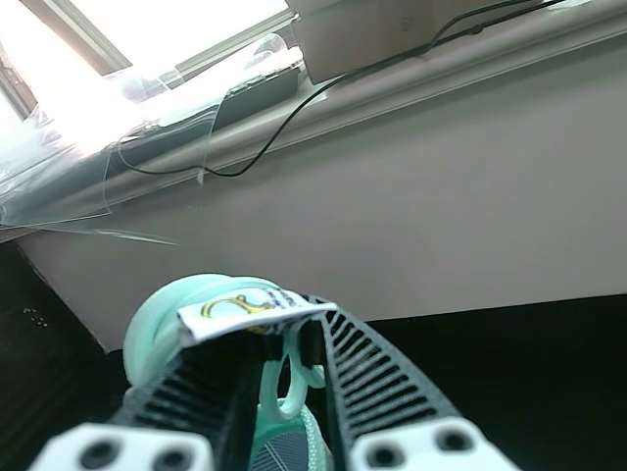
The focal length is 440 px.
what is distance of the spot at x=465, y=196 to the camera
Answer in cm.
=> Approx. 36.3 cm
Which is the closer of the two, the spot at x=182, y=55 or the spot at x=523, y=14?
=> The spot at x=523, y=14
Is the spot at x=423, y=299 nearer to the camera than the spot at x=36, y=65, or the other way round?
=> The spot at x=423, y=299
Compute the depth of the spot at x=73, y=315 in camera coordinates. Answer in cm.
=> Approx. 66.6 cm
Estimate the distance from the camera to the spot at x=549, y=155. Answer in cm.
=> Approx. 32.5 cm
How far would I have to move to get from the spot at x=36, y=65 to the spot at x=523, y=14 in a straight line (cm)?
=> Approx. 68.6 cm
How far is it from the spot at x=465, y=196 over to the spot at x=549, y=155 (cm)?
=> Approx. 6.7 cm
